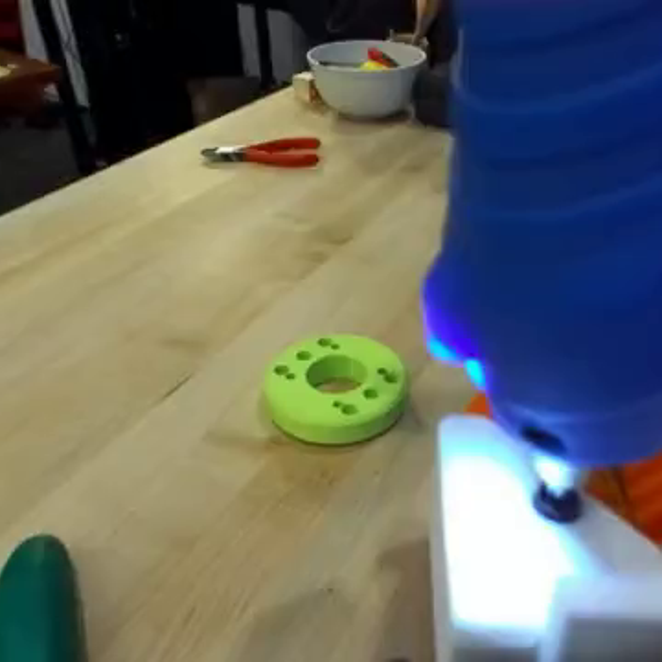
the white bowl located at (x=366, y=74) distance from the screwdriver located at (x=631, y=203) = 77.4 centimetres
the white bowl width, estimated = 12.3 centimetres
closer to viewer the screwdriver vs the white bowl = the screwdriver
